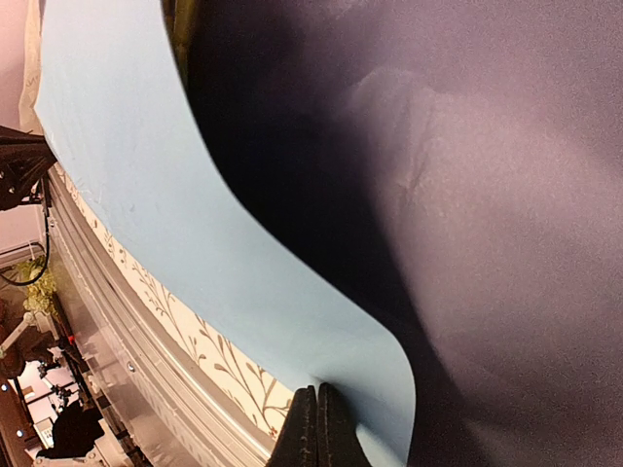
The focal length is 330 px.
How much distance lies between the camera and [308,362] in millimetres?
90

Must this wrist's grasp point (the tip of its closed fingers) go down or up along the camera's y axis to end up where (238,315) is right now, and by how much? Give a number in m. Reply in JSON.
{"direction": "up", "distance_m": 0.026}

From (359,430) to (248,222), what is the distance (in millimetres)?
69

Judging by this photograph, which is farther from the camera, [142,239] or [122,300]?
[122,300]

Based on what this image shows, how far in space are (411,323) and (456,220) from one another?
1.02 inches

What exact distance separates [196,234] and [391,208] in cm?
6.0

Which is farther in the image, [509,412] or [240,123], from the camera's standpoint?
[240,123]

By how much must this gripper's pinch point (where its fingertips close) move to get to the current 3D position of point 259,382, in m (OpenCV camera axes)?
(-0.022, 0.006, 0.025)

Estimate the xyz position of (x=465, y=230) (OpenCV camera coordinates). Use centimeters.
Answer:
(2.9, 0.0, 5.8)

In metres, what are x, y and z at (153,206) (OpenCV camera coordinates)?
(-0.055, -0.009, 0.106)

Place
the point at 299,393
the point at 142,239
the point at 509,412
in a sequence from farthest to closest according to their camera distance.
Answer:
the point at 142,239, the point at 299,393, the point at 509,412

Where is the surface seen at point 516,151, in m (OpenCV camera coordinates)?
(0.035, -0.014, 0.049)

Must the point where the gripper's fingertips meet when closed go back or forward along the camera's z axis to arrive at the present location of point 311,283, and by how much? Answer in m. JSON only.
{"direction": "back", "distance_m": 0.017}

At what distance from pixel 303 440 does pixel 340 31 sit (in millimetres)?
91

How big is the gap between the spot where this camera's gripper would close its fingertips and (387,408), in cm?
2.6

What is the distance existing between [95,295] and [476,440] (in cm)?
32.0

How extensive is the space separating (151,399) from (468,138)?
297 millimetres

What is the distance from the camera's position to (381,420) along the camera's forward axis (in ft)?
0.261

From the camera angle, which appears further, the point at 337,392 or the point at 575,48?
the point at 337,392

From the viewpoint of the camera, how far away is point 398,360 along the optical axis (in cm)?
7.0

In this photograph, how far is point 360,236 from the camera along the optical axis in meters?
0.073

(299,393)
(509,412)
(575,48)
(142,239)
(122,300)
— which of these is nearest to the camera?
(575,48)

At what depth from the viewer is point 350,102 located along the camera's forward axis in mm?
66

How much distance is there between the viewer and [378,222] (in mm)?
70

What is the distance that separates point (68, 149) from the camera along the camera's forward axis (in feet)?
0.491

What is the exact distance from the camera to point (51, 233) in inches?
16.89

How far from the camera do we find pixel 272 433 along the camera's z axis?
0.125 m
